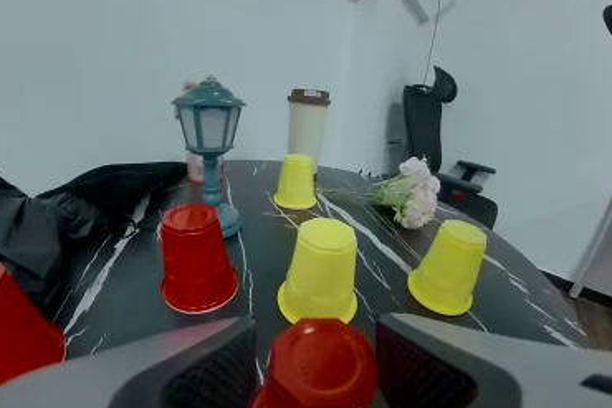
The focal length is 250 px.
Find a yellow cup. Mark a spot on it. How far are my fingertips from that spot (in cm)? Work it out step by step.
Where the fingertips would meet: pixel (330, 310), depth ≈ 11.0 cm
Yellow cup: pixel (320, 281), depth ≈ 18.4 cm
Ahead = object depth - fingertip depth = 18.4 - 11.0 = 7.4 cm
Right of the fingertips ≈ -0.3 cm
Down from the fingertips ≈ 1.2 cm
Straight-line distance = √(ahead² + right² + down²) = √(7.4² + (-0.3)² + 1.2²) = 7.5 cm
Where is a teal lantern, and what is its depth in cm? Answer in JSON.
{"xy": [209, 111], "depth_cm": 24.3}
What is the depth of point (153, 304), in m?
0.192
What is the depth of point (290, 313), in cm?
20.3
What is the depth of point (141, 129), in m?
0.473
